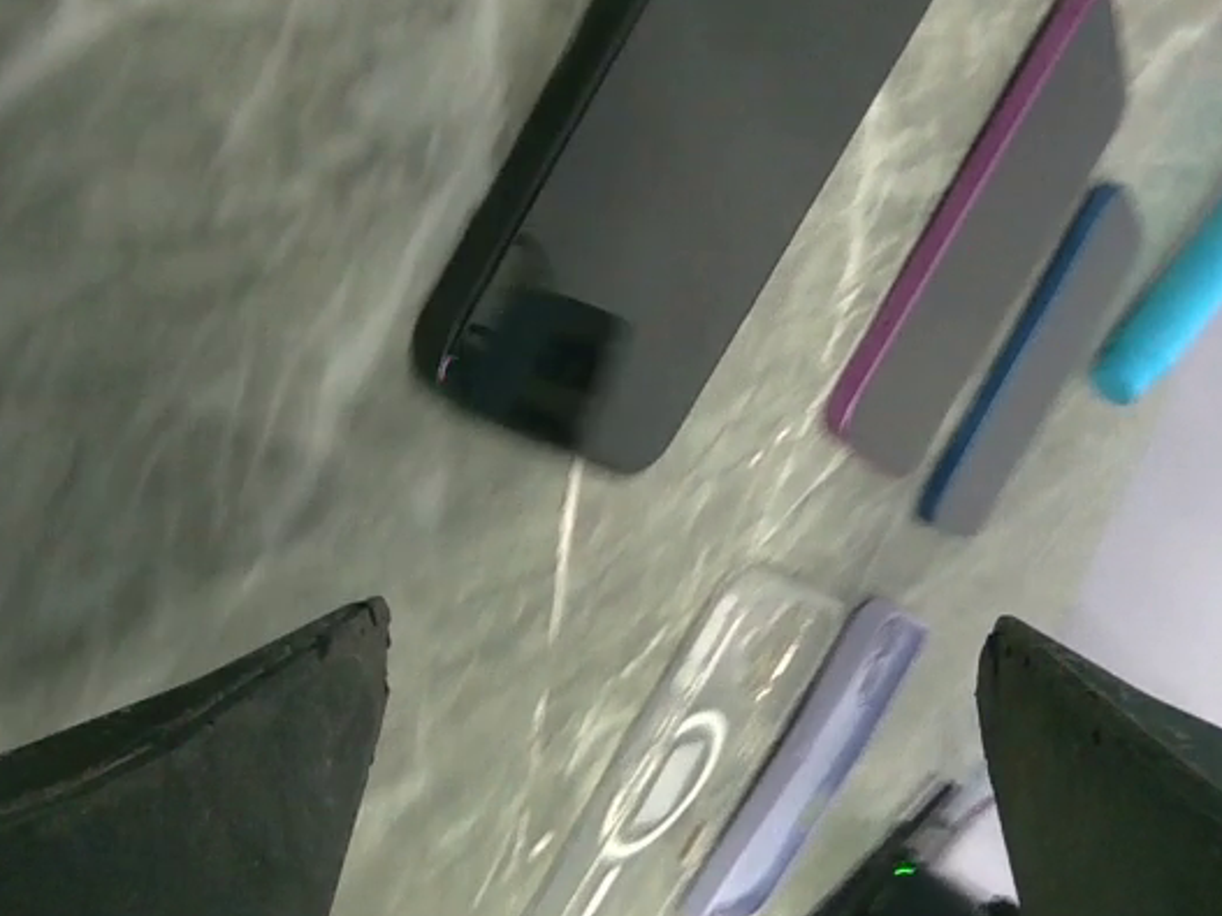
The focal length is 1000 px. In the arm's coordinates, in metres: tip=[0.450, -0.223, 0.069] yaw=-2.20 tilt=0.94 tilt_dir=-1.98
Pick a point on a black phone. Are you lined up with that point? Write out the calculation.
Black phone: pixel (736, 47)
Spot straight below the gripper: (431, 482)
Offset right in the picture: about 0.078 m
Offset up in the picture: about 0.056 m
Picture right, in the arm's axes = (cos(yaw), sin(yaw)) = (cos(-2.20), sin(-2.20)) = (-0.589, -0.808)
Picture up, in the arm's axes = (-sin(yaw), cos(yaw)) = (0.808, -0.589)
Move = offset right * picture right + offset up * picture up = 0.078 * (-0.589, -0.808) + 0.056 * (0.808, -0.589) = (-0.001, -0.096) m
Goal = tip + move = (0.450, -0.223) + (-0.001, -0.096) = (0.449, -0.319) m
Distance to move = sqrt((-0.001)^2 + (-0.096)^2) = 0.096 m
Lined up (within 0.02 m)? 0.096 >= 0.02, so no
